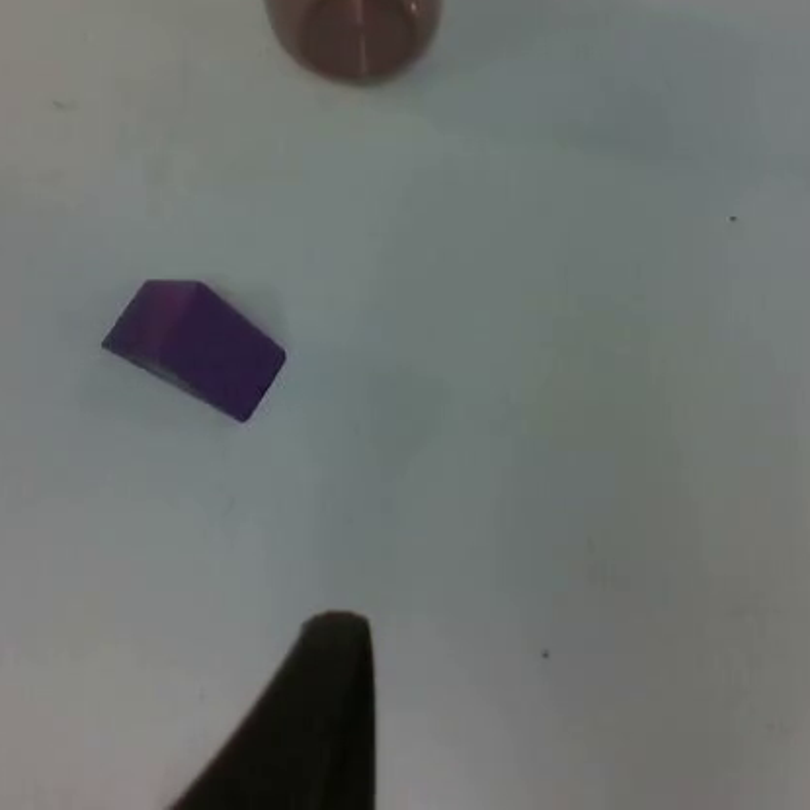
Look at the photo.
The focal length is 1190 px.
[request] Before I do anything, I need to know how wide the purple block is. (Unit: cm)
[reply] 3 centimetres
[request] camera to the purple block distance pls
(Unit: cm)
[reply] 38 centimetres
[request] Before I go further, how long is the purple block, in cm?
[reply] 6 centimetres
